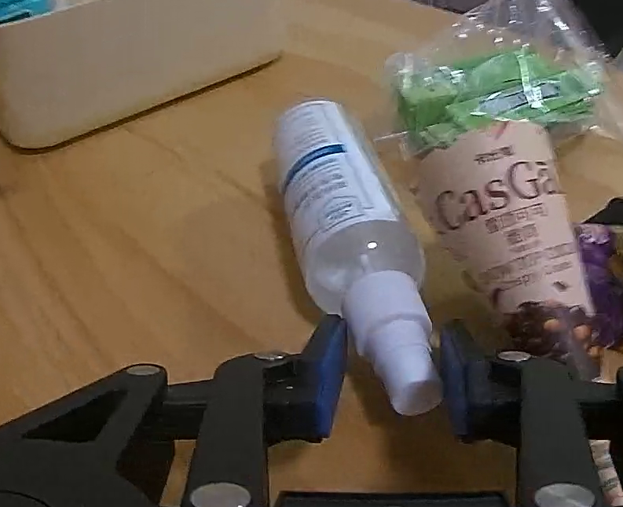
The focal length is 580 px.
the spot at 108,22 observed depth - 0.260 m
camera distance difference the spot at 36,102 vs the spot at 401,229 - 0.088 m
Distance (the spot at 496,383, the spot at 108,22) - 0.245 m
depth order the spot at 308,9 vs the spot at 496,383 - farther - The spot at 308,9
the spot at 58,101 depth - 0.268 m
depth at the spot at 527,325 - 0.149 m
